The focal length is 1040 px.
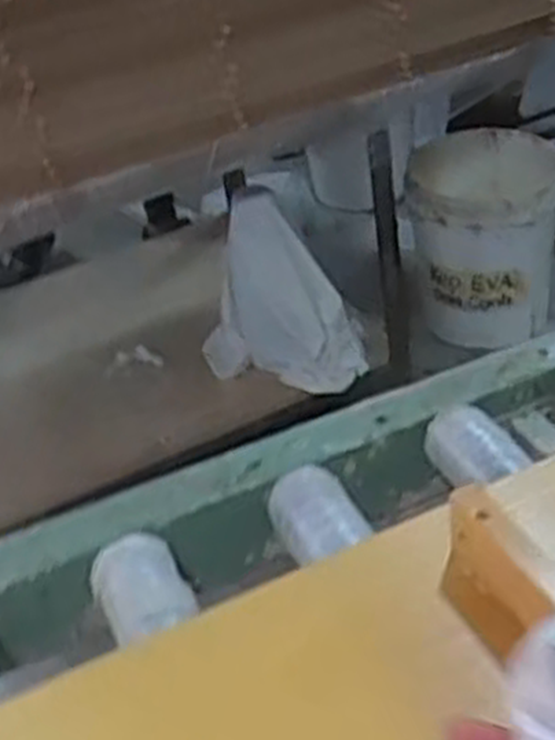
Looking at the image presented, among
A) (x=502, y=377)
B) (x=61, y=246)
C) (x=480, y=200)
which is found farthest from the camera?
(x=61, y=246)

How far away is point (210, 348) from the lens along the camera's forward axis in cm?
194.1

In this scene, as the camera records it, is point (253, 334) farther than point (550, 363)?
Yes

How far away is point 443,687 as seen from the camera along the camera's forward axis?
653 millimetres

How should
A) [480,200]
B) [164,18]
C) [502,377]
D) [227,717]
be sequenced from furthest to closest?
[480,200] > [164,18] > [502,377] > [227,717]

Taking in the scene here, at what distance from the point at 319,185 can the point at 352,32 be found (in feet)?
3.606

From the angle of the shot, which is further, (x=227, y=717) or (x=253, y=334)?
(x=253, y=334)

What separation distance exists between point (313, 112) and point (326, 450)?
0.714 metres

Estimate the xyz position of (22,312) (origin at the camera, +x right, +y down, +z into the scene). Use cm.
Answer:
(-49.1, -11.0, 200.2)

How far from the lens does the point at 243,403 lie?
187.8 centimetres

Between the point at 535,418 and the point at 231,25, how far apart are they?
25.97 inches

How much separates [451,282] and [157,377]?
611mm

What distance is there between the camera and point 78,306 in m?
2.034

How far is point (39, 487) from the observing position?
170.1 centimetres

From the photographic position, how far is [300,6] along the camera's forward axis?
4.331 feet

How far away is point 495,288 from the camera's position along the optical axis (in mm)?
2020

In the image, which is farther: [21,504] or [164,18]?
[21,504]

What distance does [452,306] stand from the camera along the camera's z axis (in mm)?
2085

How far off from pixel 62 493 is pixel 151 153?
0.624 metres

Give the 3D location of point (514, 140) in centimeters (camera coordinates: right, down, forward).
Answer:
(47.9, -46.3, 208.2)

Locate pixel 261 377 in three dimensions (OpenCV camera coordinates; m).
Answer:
(-0.028, 0.012, 1.859)

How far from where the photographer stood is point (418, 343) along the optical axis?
214.0 centimetres

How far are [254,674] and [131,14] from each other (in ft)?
2.755
